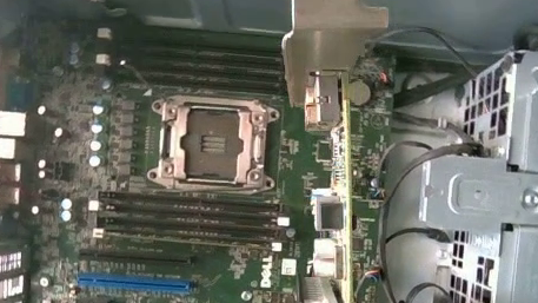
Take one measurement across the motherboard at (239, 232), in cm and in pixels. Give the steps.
Physical size ≈ 28.6 cm
Edges: (22, 221), (374, 239)
Apparent size = √((374 - 22)² + (239 - 221)²) = 352 px
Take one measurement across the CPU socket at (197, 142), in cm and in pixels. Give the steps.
Physical size ≈ 8.3 cm
Edges: (160, 140), (263, 147)
Apparent size = √((263 - 160)² + (147 - 140)²) = 103 px
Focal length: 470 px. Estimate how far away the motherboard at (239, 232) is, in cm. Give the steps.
Depth = focal length · physical size / apparent size = 470 · 28.6 / 352 = 38.2 cm
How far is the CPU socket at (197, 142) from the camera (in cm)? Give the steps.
Depth = focal length · physical size / apparent size = 470 · 8.3 / 103 = 37.9 cm
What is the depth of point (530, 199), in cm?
30.6
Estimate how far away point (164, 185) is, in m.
0.374
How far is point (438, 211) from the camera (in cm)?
30.4
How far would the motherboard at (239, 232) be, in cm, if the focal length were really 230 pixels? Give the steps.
Depth = focal length · physical size / apparent size = 230 · 28.6 / 352 = 18.7 cm
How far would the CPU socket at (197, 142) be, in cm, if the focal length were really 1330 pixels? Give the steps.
Depth = focal length · physical size / apparent size = 1330 · 8.3 / 103 = 107.2 cm
